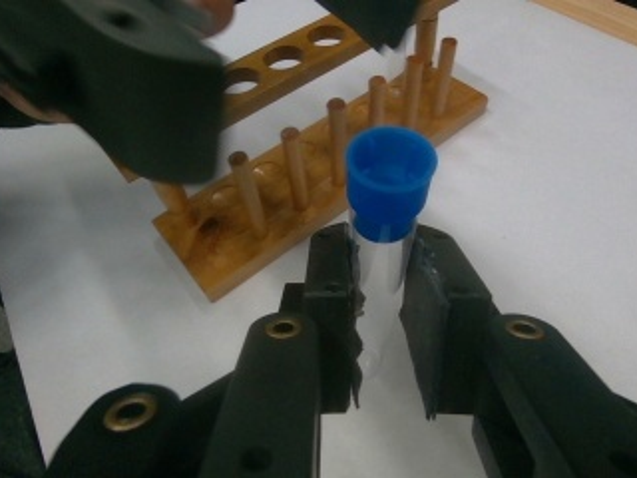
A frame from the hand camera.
between point [508, 347] and point [444, 154] which is further from camera
=> point [444, 154]
Report the point-to-point distance between point [245, 327] and point [632, 182]. [inches]
=> 10.1
How far off is point [245, 327] from whoever took this picture (inches)?
=> 9.3
Quick sanity check: point [311, 92] more than 30 inches out from the camera?
=> no
Give the depth of point [24, 405] relative to the camera. [inches]
=> 12.3
Estimate the camera's range to point [632, 182]. [inches]
=> 10.6
How long would a straight line from point [311, 92] to point [215, 361] be (inches)?
=> 9.1
need distance point [444, 154] to point [508, 347]
[inches]
=> 10.0
